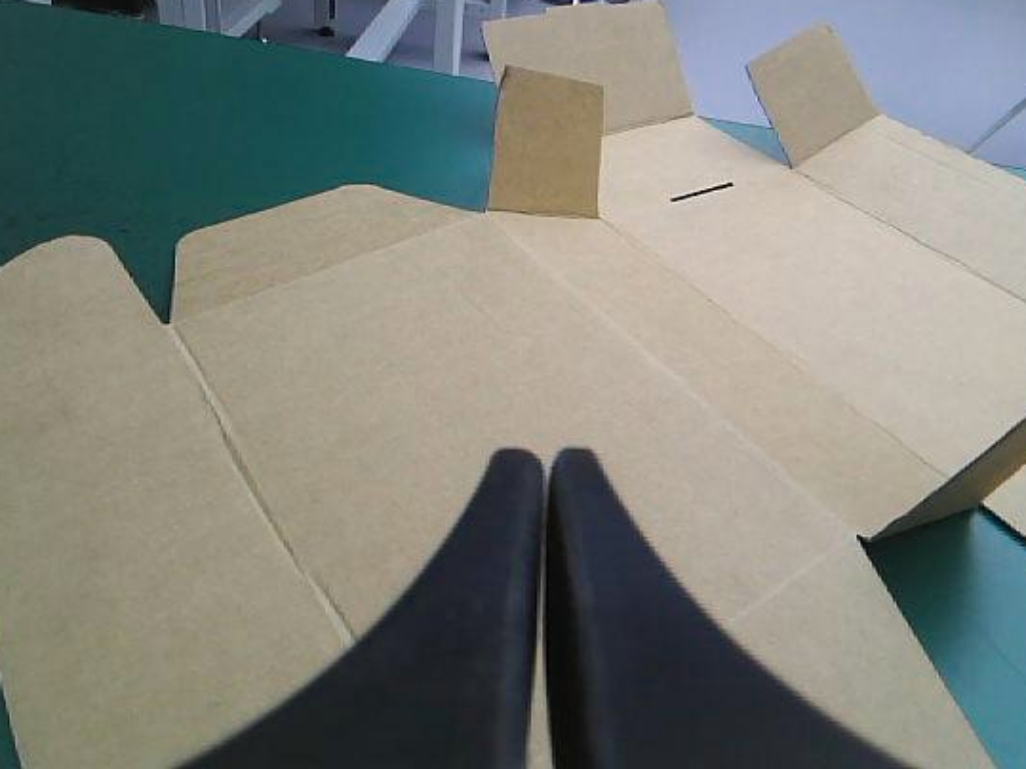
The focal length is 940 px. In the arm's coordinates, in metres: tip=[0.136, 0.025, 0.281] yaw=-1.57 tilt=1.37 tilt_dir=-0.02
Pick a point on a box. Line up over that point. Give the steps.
Box: at (556, 372)
Spot straight below the gripper: below the picture
Error right in the picture: about 0.028 m
Error up in the picture: about 0.284 m
Picture right, in the arm's axes = (cos(yaw), sin(yaw)) = (cos(-1.57), sin(-1.57)) = (0.001, -1.000)
Picture up, in the arm's axes = (-sin(yaw), cos(yaw)) = (1.000, 0.001)
Move = error right * picture right + error up * picture up = 0.028 * (0.001, -1.000) + 0.284 * (1.000, 0.001) = (0.284, -0.028) m
Target = tip + move = (0.136, 0.025) + (0.284, -0.028) = (0.420, -0.003) m
Length of the move = sqrt(0.284^2 + (-0.028)^2) = 0.285 m
Already lined up (within 0.02 m)? 0.285 >= 0.02, so no
